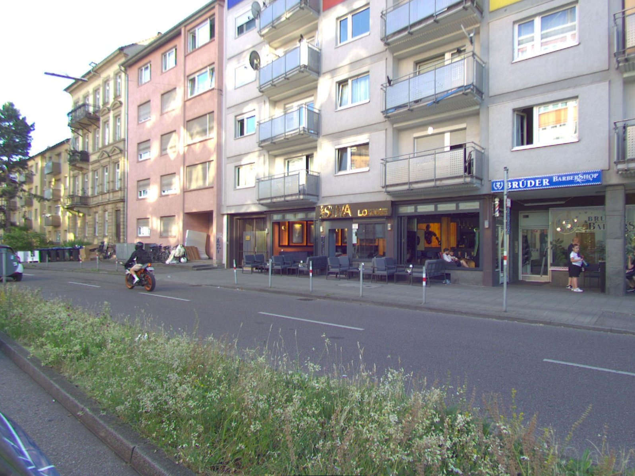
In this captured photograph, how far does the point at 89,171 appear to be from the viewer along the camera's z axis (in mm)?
37970

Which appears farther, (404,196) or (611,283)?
(404,196)

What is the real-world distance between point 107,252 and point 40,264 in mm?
4645

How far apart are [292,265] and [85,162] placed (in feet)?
95.2

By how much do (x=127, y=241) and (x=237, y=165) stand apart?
14986 millimetres

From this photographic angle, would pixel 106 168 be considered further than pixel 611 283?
Yes

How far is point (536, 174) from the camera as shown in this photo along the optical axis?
39.8 ft

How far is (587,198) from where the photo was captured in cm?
1347

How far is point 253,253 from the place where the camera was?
22.6 meters

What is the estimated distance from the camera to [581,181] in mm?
11226

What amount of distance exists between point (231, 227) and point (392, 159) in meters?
11.3

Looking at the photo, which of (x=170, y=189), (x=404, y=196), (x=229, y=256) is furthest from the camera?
(x=170, y=189)

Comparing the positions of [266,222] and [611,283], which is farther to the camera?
[266,222]

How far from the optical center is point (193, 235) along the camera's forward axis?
2609 centimetres

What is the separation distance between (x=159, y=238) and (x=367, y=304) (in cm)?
2199

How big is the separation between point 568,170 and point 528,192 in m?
1.41

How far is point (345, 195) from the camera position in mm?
17193

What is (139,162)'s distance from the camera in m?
30.8

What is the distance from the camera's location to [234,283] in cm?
1615

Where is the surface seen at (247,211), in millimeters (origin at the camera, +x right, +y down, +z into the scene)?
(-3775, -1400, 21712)

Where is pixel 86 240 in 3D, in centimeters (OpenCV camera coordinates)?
(-2188, 21, 3816)

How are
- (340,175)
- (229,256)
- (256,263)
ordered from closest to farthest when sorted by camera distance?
(340,175)
(256,263)
(229,256)

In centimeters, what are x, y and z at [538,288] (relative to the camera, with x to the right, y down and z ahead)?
(724, 162, 1276)
